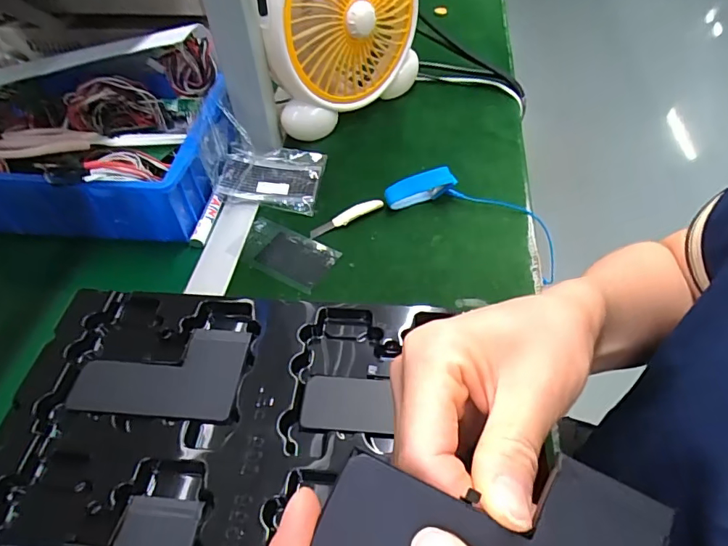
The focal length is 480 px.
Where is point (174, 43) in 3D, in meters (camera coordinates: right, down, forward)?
(-0.203, -0.246, 0.517)

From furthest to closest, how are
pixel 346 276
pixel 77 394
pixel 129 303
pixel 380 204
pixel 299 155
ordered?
pixel 299 155 → pixel 380 204 → pixel 346 276 → pixel 129 303 → pixel 77 394

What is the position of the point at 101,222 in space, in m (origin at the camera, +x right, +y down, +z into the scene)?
(-0.269, -0.052, 0.493)

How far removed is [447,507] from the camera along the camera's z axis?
0.14 metres

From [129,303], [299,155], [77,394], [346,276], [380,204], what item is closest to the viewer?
[77,394]

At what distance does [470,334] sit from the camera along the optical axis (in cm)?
18.5

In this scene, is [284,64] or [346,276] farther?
[284,64]

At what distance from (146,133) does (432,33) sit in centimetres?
39.9

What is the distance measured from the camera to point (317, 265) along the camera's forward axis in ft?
1.57

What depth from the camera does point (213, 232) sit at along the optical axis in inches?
19.82

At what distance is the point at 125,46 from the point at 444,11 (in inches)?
21.88

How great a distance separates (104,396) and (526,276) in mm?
365

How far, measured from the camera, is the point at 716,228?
1.012ft

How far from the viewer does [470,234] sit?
0.50m

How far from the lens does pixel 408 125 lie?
620mm

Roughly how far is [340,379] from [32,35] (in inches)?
25.03

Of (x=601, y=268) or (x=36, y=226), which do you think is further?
(x=36, y=226)

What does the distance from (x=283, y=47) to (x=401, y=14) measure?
17.4 cm

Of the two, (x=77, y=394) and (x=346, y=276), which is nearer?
(x=77, y=394)

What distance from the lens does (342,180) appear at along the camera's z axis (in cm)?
55.2

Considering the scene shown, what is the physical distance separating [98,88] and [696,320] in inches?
22.24

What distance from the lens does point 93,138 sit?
1.609 ft

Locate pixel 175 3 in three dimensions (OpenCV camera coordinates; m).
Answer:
(-0.215, -0.308, 0.550)
